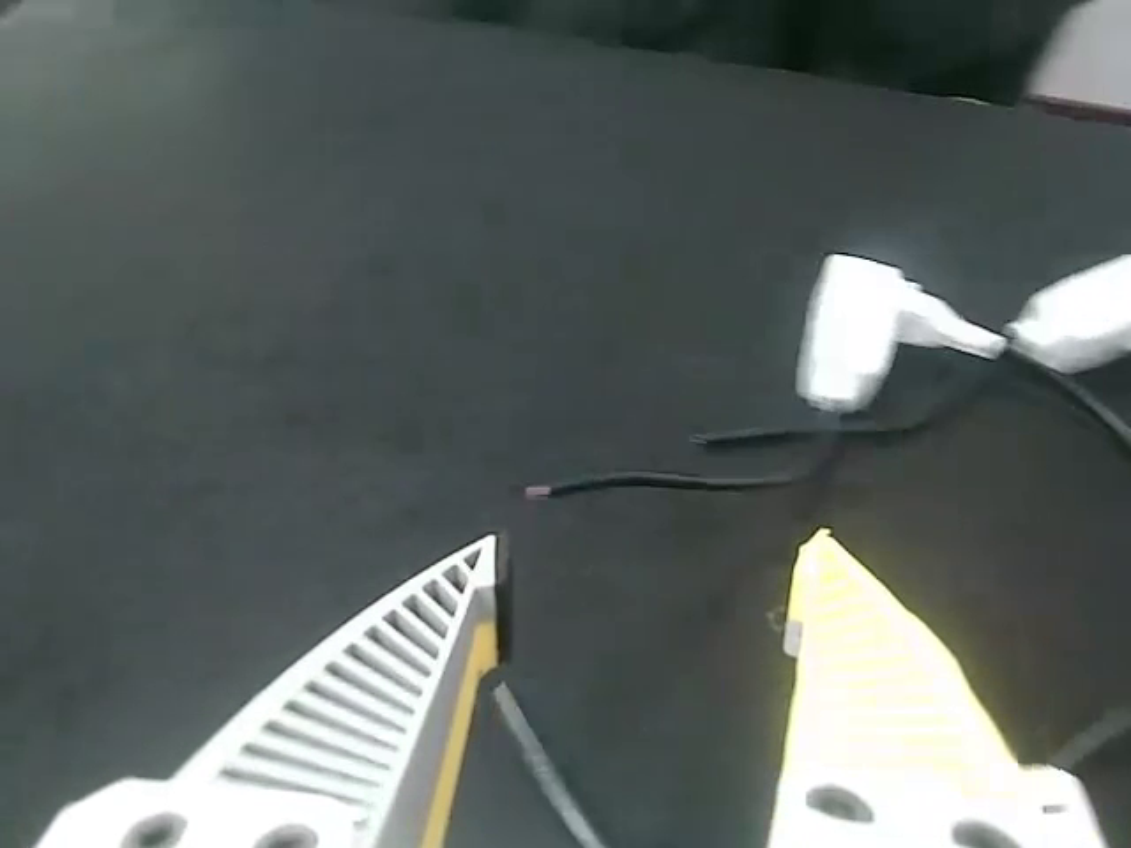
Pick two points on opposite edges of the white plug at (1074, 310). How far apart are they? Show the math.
Real size ≈ 3.3 cm
Edges: (1062, 279), (1097, 364)
Size in pixels = √((1097 − 1062)² + (364 − 279)²) = 92 px
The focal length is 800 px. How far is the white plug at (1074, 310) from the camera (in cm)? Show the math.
Depth = focal length × real size / size in pixels = 800 × 3.3 / 92 = 28.7 cm
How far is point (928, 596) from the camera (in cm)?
24.2
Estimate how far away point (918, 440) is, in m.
0.274
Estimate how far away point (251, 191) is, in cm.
34.7
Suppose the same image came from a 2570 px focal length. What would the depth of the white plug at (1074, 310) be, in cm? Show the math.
Depth = focal length × real size / size in pixels = 2570 × 3.3 / 92 = 92.2 cm
